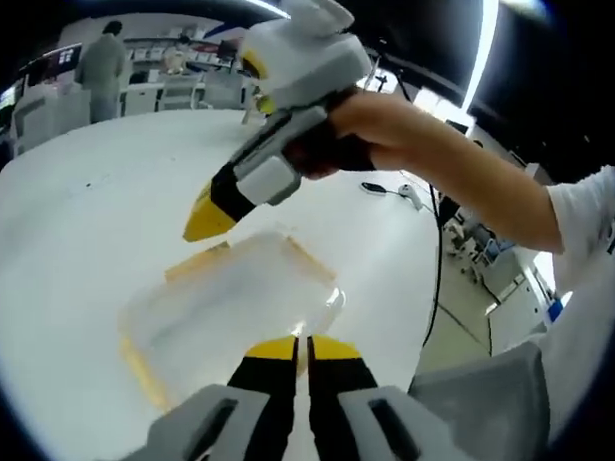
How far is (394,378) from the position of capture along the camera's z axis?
0.658 feet

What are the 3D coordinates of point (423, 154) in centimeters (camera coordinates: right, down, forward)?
(7.5, -5.0, 11.5)

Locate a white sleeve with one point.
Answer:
(587, 210)

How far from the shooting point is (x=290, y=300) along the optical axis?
0.805ft

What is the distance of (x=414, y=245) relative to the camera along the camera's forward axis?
501 millimetres

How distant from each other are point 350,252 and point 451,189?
256mm

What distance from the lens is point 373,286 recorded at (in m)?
0.321

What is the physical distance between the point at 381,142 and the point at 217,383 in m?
0.233

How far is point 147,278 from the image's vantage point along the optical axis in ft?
0.607

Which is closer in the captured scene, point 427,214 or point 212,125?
point 212,125

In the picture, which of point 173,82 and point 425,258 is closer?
point 425,258

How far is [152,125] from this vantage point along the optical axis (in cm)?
52.6

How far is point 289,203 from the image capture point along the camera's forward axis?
418 mm

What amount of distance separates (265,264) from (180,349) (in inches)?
6.15

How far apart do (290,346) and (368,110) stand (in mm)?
134

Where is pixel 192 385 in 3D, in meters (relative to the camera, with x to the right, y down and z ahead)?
(-0.101, 0.136, 0.127)

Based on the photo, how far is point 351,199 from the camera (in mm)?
552

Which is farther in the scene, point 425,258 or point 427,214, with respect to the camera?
point 427,214
